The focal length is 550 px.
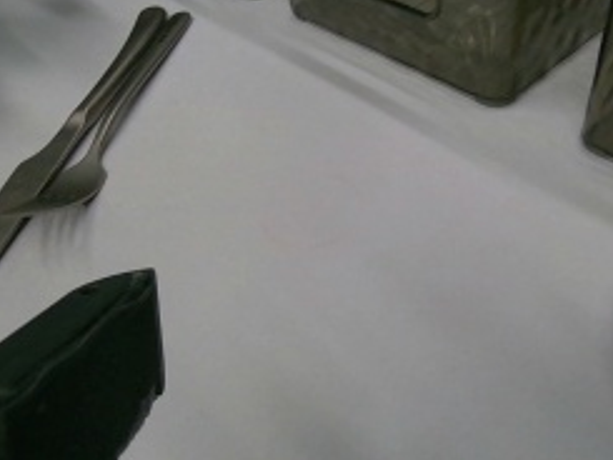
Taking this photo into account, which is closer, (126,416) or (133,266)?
(126,416)

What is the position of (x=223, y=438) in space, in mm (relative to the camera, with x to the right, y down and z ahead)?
(-23, 59, 156)

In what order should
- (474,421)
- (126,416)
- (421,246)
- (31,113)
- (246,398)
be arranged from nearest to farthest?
(126,416) → (474,421) → (246,398) → (421,246) → (31,113)

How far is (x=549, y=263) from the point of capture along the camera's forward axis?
16.9 centimetres

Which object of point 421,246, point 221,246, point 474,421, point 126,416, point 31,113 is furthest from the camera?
point 31,113

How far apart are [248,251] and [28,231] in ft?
0.320

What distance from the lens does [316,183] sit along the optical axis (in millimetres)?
218

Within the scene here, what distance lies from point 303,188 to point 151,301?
0.137 m

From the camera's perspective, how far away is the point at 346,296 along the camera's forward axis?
0.179 metres

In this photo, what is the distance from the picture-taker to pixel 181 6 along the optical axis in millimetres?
348

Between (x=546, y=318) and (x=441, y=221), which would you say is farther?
(x=441, y=221)

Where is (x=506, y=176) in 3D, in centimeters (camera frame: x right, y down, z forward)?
(7.6, -2.0, 19.9)

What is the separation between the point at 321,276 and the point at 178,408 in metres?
0.061

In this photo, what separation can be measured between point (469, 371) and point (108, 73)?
242mm

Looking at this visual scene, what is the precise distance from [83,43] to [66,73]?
0.102 feet

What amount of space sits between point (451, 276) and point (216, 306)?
0.261ft

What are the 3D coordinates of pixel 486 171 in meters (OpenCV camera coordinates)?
(0.069, -0.023, 0.203)

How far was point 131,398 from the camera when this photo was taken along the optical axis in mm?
80

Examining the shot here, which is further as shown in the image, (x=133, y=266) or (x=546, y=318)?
(x=133, y=266)

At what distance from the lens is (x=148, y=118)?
0.892 feet

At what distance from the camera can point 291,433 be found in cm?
15.2

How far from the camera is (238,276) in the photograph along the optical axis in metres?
0.195

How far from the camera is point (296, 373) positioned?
0.164 meters
